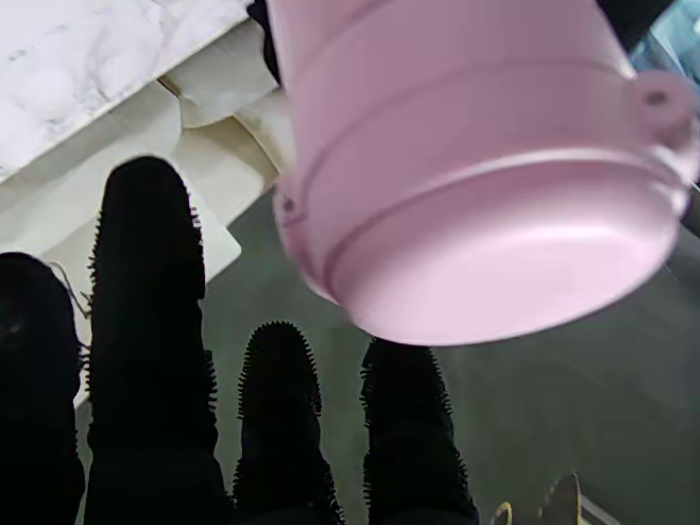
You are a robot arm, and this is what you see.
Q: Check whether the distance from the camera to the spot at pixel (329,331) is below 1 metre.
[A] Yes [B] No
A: [A] Yes
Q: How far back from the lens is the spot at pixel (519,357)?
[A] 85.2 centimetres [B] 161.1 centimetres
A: [A] 85.2 centimetres
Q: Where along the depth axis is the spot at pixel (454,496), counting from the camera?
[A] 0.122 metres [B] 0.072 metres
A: [A] 0.122 metres
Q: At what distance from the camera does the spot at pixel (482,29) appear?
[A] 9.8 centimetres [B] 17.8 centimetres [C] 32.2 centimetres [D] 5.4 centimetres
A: [A] 9.8 centimetres
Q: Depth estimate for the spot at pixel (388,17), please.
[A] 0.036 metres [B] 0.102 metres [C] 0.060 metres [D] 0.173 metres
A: [B] 0.102 metres
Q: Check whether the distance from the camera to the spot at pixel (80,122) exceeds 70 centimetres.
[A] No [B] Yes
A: [A] No
